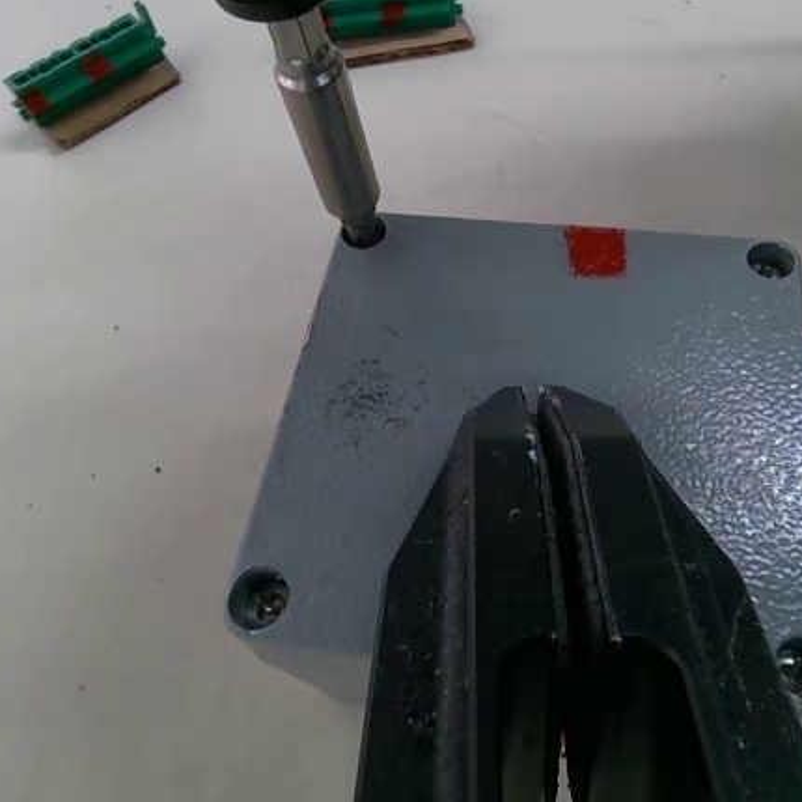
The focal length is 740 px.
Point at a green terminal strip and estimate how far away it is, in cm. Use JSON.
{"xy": [109, 56], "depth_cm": 22.5}
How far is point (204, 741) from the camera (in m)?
0.132
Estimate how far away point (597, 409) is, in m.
0.094
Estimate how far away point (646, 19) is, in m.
0.244
